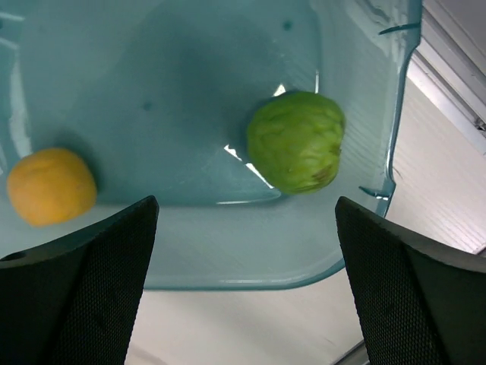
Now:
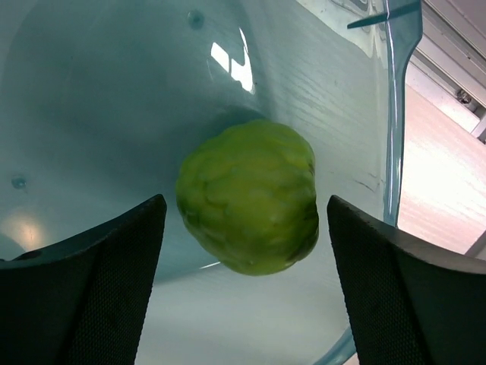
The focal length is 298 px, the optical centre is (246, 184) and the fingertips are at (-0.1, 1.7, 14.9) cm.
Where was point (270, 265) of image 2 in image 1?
[302, 175]
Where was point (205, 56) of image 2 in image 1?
[287, 50]
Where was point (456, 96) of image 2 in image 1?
[474, 123]
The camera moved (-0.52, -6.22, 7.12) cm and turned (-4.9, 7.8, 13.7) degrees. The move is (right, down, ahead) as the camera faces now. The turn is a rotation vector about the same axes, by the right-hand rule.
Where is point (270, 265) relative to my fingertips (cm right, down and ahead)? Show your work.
In image 1: (302, 175)
Lens distortion: small
Without the rotation = (302, 175) rotated by (4.9, -7.8, -13.7) degrees = (255, 142)
Shift in y = 142 - 265 = -123 px
Pixels from centre = 142 - 184 = -42 px
Depth = (focal length * move down - pixels from centre * move ahead) / shift = (298 * (-6.22) - (-42) * 7.12) / (-123) = (-1853.56 - (-299.04)) / (-123) = -1554.52 / (-123) = 12.6 cm
Right of the camera = (x - centre x) * depth / focal length = (270 - 246) * 12.6 / 298 = 1.0 cm
Down from the camera = (y - centre y) * depth / focal length = (265 - 184) * 12.6 / 298 = 3.4 cm
Offset = (right, down, depth) - fingertips = (1.0, 3.4, 12.6) - (-0.1, 1.7, 14.9) = (1.1, 1.7, -2.3) cm
Between the fingers? maybe
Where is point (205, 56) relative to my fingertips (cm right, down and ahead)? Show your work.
In image 1: (287, 50)
Lens distortion: small
Without the rotation = (287, 50) rotated by (4.9, -7.8, -13.7) degrees = (210, 17)
Shift in y = 17 - 56 = -39 px
Pixels from centre = 17 - 184 = -167 px
Depth = (focal length * move down - pixels from centre * move ahead) / shift = (298 * (-6.22) - (-167) * 7.12) / (-39) = (-1853.56 - (-1189.04)) / (-39) = -664.52 / (-39) = 17.0 cm
Right of the camera = (x - centre x) * depth / focal length = (205 - 246) * 17.0 / 298 = -2.3 cm
Down from the camera = (y - centre y) * depth / focal length = (56 - 184) * 17.0 / 298 = -7.3 cm
Offset = (right, down, depth) - fingertips = (-2.3, -7.3, 17.0) - (-0.1, 1.7, 14.9) = (-2.2, -9.0, 2.1) cm
Between the fingers? no
